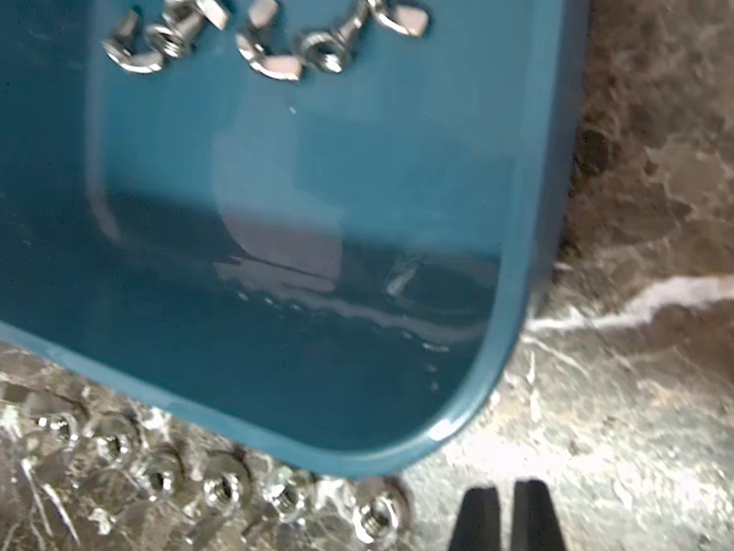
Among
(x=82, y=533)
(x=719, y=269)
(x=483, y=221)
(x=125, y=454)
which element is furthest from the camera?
(x=82, y=533)

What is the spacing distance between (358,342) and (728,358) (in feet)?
0.390

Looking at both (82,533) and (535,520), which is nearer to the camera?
(535,520)

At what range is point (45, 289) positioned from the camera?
246mm

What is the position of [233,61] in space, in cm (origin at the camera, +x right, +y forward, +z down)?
(-5.1, 22.9, -8.2)

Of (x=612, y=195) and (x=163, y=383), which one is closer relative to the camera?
(x=612, y=195)

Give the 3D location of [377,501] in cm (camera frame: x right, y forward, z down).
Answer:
(0.7, 21.2, 7.6)

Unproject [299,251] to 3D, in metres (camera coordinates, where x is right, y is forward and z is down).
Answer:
(-0.023, 0.218, -0.010)

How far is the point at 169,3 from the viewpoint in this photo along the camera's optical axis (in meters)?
0.232

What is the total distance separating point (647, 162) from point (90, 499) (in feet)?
0.989

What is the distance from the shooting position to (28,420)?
34.1cm

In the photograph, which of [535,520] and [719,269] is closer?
[535,520]

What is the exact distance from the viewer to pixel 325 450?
13.9 centimetres

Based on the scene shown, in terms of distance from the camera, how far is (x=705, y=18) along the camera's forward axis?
0.423 feet

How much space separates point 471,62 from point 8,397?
0.311 metres

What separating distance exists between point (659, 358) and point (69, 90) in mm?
264

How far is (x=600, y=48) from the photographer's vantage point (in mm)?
147

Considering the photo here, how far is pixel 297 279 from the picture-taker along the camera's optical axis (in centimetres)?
22.0

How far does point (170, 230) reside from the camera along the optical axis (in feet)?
0.845

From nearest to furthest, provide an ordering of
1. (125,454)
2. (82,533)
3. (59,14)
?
(59,14) → (125,454) → (82,533)

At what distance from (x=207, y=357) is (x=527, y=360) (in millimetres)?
102

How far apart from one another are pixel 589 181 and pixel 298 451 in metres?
0.105

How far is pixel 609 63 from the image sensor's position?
146 millimetres
